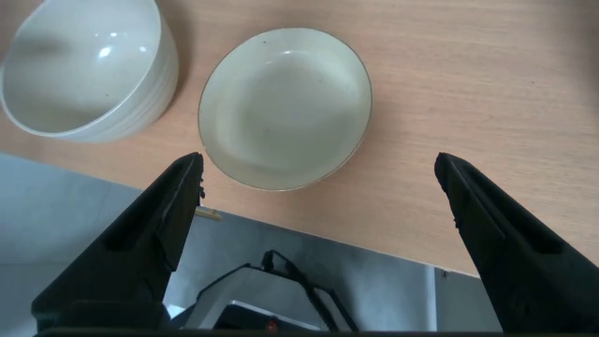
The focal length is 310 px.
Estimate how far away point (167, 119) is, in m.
0.304
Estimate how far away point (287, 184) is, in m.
0.252
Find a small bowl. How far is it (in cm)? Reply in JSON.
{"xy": [285, 103], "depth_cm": 27.6}
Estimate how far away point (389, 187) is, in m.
0.244
